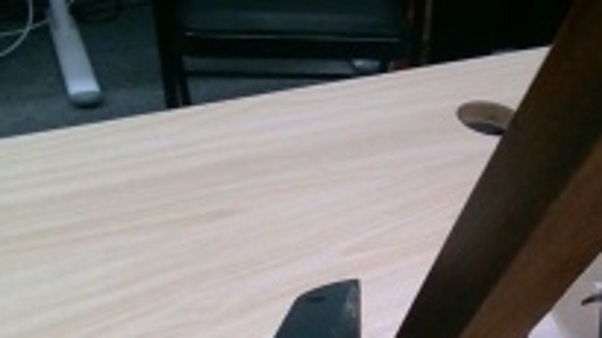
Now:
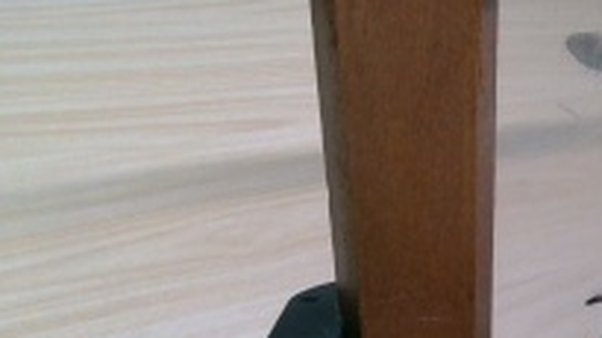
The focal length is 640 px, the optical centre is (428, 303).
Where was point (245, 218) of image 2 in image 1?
[211, 292]
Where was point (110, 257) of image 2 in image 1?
[114, 333]
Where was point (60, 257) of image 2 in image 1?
[77, 337]
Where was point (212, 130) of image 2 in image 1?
[179, 225]
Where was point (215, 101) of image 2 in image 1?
[179, 201]
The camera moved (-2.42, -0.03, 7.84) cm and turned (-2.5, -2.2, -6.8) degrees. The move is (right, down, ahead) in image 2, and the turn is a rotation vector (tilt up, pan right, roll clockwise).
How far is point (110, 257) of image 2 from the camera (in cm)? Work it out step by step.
In image 1: (114, 333)
Lens distortion: small
Corrected for the turn = (114, 333) rotated by (2.5, 2.2, 6.8) degrees = (144, 270)
Shift in x = 144 - 110 = 34 px
Pixels from centre = 144 - 428 = -284 px
Depth = (focal length * move right - pixels from centre * move ahead) / shift = (640 * (-2.42) - (-284) * 7.84) / 34 = (-1548.8 - (-2226.56)) / 34 = 677.76 / 34 = 19.9 cm
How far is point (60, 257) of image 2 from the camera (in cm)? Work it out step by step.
In image 1: (77, 337)
Lens distortion: small
Corrected for the turn = (77, 337) rotated by (2.5, 2.2, 6.8) degrees = (108, 269)
Shift in x = 108 - 60 = 48 px
Pixels from centre = 108 - 428 = -320 px
Depth = (focal length * move right - pixels from centre * move ahead) / shift = (640 * (-2.42) - (-320) * 7.84) / 48 = (-1548.8 - (-2508.8)) / 48 = 960 / 48 = 20.0 cm
